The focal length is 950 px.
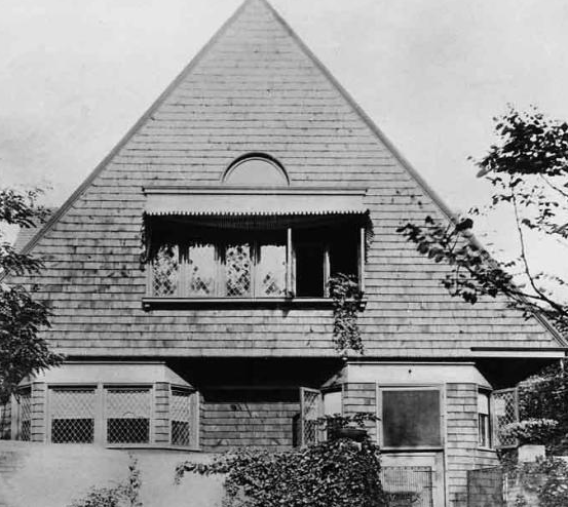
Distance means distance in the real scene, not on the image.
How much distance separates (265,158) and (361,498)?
7651mm

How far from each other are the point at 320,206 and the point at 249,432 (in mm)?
4772

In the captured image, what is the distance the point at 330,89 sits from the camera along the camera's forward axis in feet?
66.2

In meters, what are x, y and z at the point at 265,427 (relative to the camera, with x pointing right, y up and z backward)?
(-0.37, -3.52, -19.12)

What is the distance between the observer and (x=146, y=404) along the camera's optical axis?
716 inches

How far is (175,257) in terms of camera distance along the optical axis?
1896 cm

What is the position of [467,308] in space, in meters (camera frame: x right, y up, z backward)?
(3.62, -1.08, -18.81)

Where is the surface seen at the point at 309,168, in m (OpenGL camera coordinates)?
(0.52, 1.73, -19.47)

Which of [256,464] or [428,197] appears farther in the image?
[428,197]

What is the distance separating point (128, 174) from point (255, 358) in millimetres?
4539

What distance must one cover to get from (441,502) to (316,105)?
839 cm

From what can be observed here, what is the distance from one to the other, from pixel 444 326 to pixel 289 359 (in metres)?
3.12

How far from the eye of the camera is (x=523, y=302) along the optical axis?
20.6 ft

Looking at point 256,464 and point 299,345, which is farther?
point 299,345

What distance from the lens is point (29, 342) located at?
11.8 metres

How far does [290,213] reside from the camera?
61.1 feet

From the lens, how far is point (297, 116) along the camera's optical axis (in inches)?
780

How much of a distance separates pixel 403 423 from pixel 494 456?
2087 millimetres

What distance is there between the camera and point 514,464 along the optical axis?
636 inches

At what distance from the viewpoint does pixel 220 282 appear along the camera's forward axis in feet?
61.8
